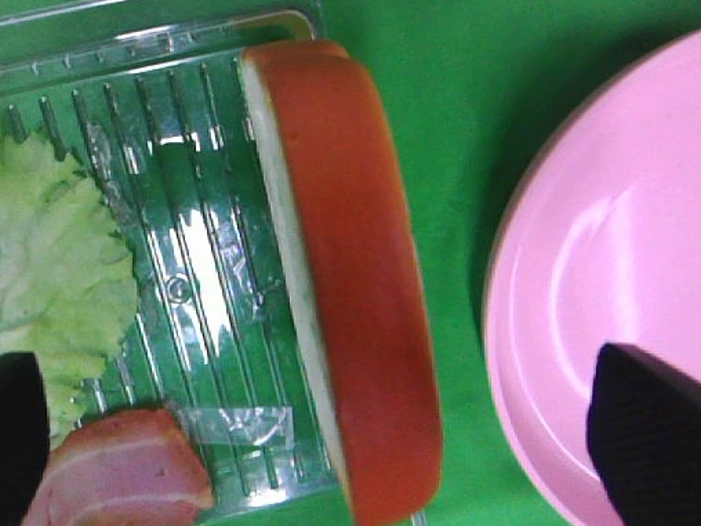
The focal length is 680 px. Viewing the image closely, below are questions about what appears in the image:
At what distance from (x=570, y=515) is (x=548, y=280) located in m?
0.083

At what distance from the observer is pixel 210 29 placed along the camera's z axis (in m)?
0.222

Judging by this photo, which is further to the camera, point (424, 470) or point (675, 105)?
point (675, 105)

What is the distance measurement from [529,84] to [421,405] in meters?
0.158

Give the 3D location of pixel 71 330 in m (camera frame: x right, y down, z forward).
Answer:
(-0.096, 0.023, 0.234)

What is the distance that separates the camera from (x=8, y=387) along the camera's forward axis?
10.5cm

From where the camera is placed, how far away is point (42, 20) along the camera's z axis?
0.707ft

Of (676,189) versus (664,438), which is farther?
(676,189)

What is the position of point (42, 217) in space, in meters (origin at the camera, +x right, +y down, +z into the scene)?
(-0.103, -0.015, 0.223)

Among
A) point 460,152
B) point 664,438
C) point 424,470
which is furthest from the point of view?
point 460,152

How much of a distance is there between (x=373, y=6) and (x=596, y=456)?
16.2cm

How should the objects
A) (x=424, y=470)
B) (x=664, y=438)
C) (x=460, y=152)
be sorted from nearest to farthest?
1. (x=664, y=438)
2. (x=424, y=470)
3. (x=460, y=152)

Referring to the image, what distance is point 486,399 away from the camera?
0.273 metres

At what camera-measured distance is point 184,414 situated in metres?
0.257

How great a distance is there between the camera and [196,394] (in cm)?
25.6

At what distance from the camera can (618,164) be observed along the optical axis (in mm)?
238

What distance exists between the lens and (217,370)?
25.5 centimetres

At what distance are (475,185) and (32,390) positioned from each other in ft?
0.570

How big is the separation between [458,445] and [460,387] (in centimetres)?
2.4

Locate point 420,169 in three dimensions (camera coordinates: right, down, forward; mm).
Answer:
(25, -34, 244)

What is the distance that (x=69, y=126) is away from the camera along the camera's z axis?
0.225 meters

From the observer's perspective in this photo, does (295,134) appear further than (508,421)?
No

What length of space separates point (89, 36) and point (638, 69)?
0.575ft
